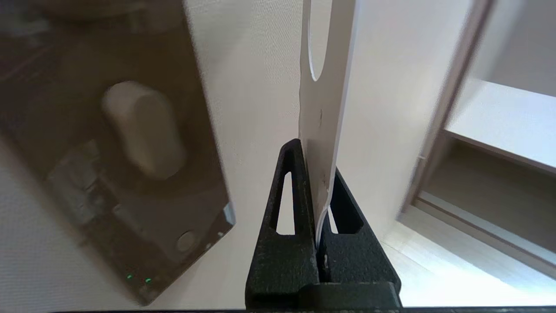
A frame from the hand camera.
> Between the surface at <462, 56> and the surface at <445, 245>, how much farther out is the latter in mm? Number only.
276
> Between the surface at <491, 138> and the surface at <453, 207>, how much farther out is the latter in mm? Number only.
193
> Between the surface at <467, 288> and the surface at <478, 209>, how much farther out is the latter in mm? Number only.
174
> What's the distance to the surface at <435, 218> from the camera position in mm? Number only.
1206
